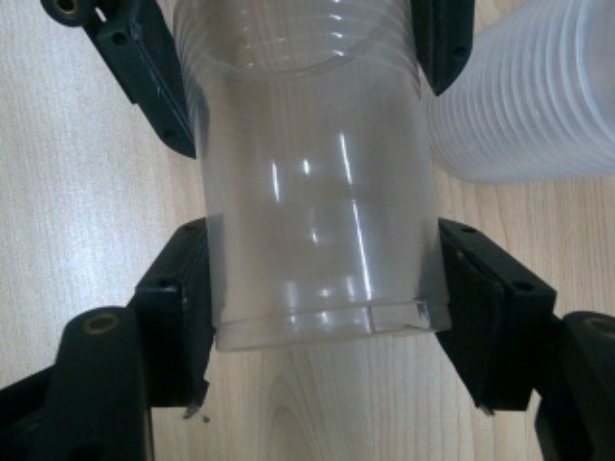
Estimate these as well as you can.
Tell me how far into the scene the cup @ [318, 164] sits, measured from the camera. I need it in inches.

Around 3.1 inches.

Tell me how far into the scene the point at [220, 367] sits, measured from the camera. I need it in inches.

Around 7.7 inches.

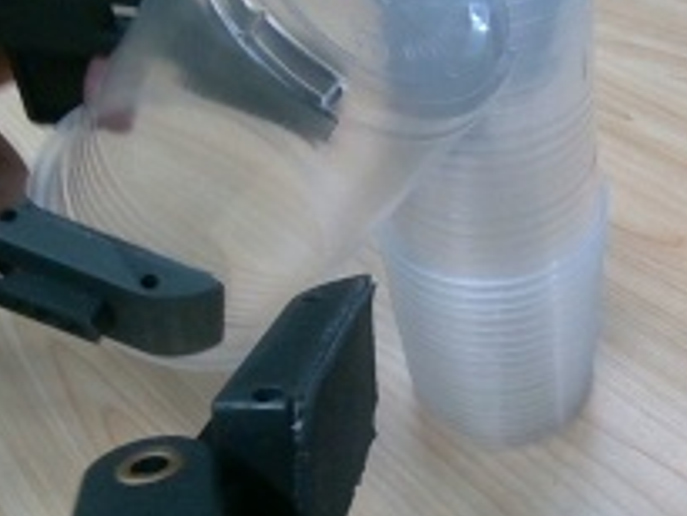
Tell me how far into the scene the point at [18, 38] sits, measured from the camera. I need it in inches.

Around 7.3 inches.

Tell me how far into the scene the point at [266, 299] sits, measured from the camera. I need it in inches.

Around 5.8 inches.

